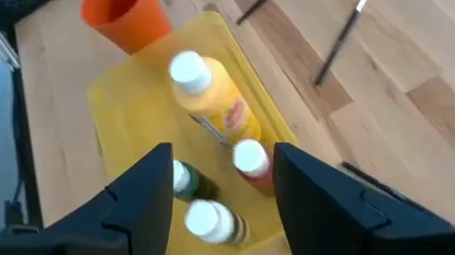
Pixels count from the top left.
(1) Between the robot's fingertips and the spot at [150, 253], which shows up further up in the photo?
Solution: The robot's fingertips.
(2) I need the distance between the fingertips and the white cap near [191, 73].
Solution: About 16.5cm.
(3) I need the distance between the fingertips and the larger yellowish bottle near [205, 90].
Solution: About 17.7cm.
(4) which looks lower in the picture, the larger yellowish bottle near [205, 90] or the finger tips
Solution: The finger tips.
